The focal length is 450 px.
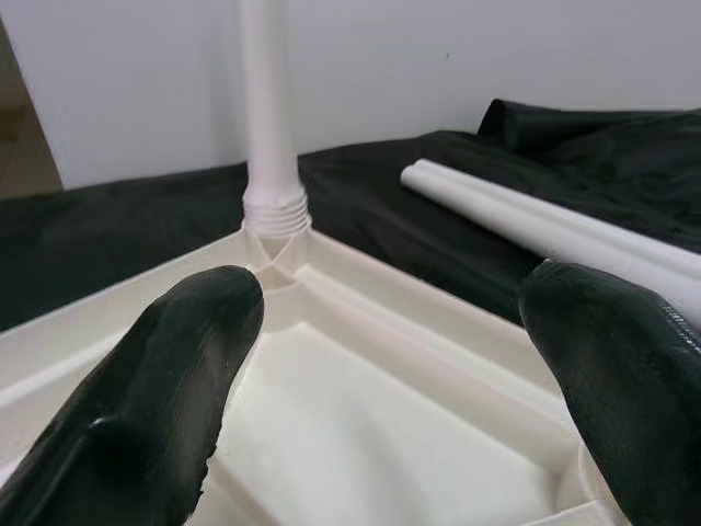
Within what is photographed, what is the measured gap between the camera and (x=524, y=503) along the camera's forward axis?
216 mm

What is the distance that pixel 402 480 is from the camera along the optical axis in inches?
9.00

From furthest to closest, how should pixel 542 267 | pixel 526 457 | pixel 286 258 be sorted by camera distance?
1. pixel 286 258
2. pixel 526 457
3. pixel 542 267

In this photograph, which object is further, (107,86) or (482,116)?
(482,116)

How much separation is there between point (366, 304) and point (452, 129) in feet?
1.61

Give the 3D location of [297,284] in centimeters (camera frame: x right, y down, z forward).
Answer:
(-4.2, 1.8, 32.7)

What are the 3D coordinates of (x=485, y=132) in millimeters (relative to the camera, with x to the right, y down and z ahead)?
(220, -215, 749)

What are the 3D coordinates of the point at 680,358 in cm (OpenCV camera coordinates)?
(4.5, 1.4, 6.1)

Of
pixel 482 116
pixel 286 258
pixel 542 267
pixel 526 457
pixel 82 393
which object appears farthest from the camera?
pixel 482 116

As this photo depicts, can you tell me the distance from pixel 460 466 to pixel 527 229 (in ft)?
0.85

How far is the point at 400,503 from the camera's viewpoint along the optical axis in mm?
219

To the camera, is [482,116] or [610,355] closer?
[610,355]

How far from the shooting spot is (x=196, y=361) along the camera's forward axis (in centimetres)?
6.8

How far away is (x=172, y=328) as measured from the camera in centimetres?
6.9

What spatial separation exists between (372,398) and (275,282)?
0.11 meters

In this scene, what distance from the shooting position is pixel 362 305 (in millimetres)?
317

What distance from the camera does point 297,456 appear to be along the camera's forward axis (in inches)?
9.44

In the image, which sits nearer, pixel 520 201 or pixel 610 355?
pixel 610 355

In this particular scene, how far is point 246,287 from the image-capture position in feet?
0.30

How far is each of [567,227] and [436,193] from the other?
0.17 metres

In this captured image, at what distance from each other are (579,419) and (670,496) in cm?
2.0

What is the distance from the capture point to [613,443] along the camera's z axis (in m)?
0.07

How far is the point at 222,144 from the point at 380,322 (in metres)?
0.33
